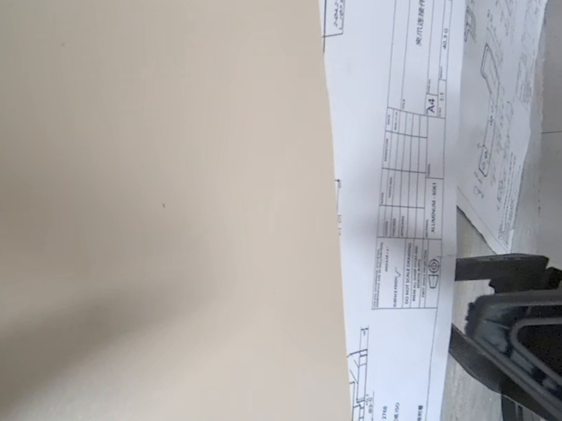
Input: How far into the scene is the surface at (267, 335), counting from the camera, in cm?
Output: 15.5cm
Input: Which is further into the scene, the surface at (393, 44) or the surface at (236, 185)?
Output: the surface at (393, 44)
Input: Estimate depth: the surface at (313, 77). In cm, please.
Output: 17.5cm
